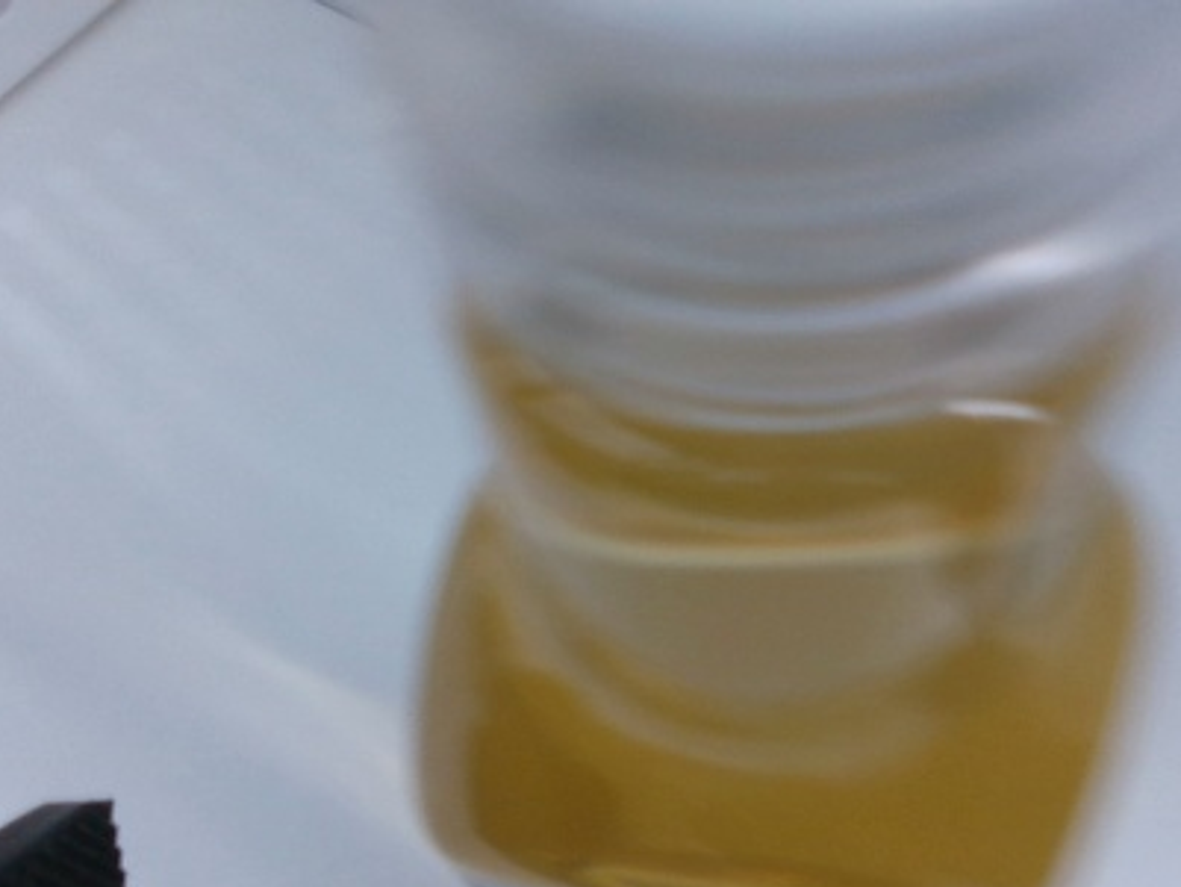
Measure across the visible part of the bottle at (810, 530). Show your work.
Physical size ~ 12.9 cm
Opposite edges: (460, 530), (1135, 530)
Apparent size = 1135 - 460 = 675 px
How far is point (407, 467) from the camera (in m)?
0.27
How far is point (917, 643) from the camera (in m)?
0.25
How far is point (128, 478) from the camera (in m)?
0.27
